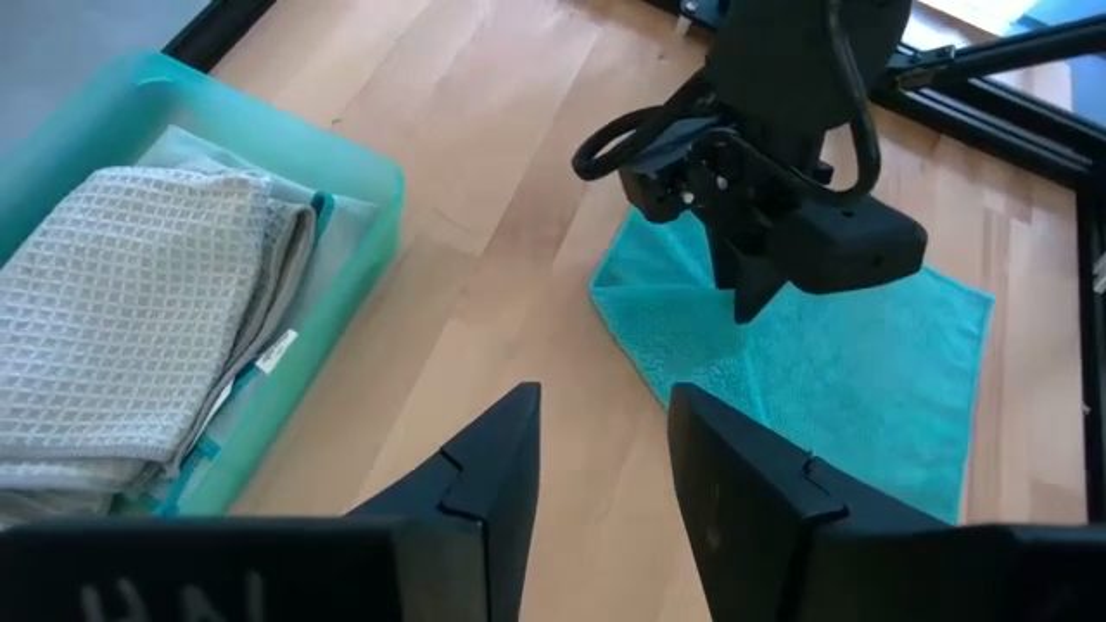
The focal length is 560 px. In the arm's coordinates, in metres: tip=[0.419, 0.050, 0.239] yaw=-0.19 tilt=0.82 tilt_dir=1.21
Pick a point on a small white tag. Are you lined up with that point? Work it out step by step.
Small white tag: pixel (266, 361)
Going straight down, the gripper lands at: (501, 529)
Gap right in the image ~ -0.129 m
Gap up in the image ~ 0.073 m
Image right, in the arm's axes = (cos(yaw), sin(yaw)) = (cos(-0.19), sin(-0.19)) = (0.982, -0.189)
Image up, in the arm's axes = (-sin(yaw), cos(yaw)) = (0.189, 0.982)
Move = gap right * image right + gap up * image up = -0.129 * (0.982, -0.189) + 0.073 * (0.189, 0.982) = (-0.113, 0.096) m
Goal = tip + move = (0.419, 0.050) + (-0.113, 0.096) = (0.306, 0.146) m
Distance to move = sqrt((-0.113)**2 + 0.096**2) = 0.148 m
Lined up (within 0.02 m)? 0.148 >= 0.02, so no
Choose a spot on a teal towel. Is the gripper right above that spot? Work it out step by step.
Teal towel: pixel (851, 365)
Going straight down, the gripper lands at: (501, 529)
Gap right in the image ~ 0.249 m
Gap up in the image ~ 0.115 m
Image right, in the arm's axes = (cos(yaw), sin(yaw)) = (cos(-0.19), sin(-0.19)) = (0.982, -0.189)
Image up, in the arm's axes = (-sin(yaw), cos(yaw)) = (0.189, 0.982)
Move = gap right * image right + gap up * image up = 0.249 * (0.982, -0.189) + 0.115 * (0.189, 0.982) = (0.266, 0.066) m
Goal = tip + move = (0.419, 0.050) + (0.266, 0.066) = (0.685, 0.116) m
Distance to move = sqrt(0.266**2 + 0.066**2) = 0.274 m
Lined up (within 0.02 m)? 0.274 >= 0.02, so no
